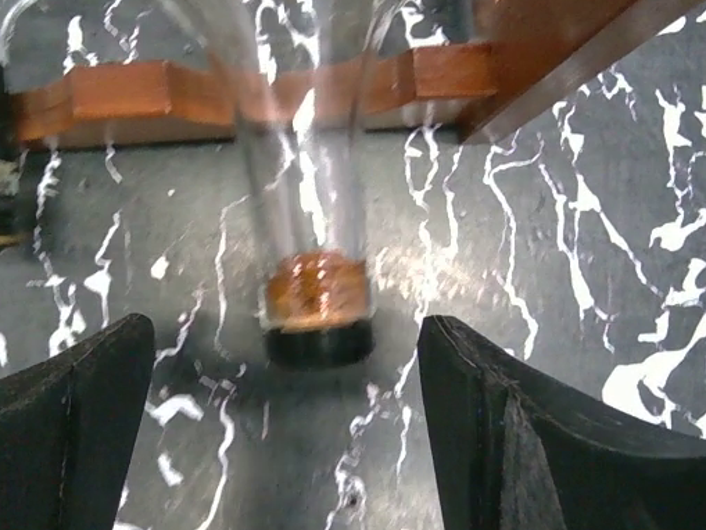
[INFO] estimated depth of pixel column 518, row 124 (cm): 19
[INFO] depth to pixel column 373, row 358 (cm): 21
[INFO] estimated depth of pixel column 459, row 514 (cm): 12
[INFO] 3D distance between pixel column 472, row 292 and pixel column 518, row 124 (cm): 6
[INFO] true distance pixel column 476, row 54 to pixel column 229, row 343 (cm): 12
